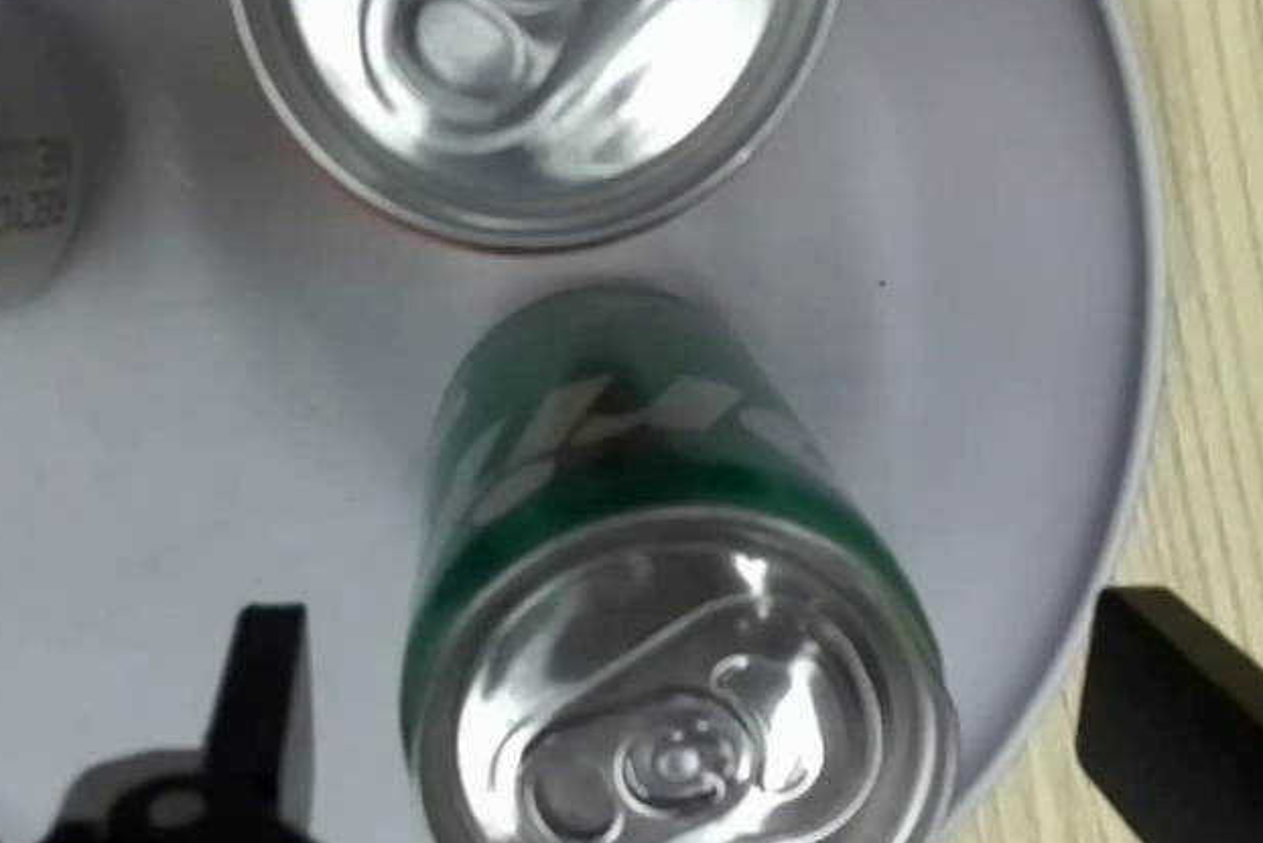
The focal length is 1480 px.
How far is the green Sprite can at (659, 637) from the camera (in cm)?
15.1
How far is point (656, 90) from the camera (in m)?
0.13
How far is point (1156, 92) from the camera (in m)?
0.23
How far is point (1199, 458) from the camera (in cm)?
24.3
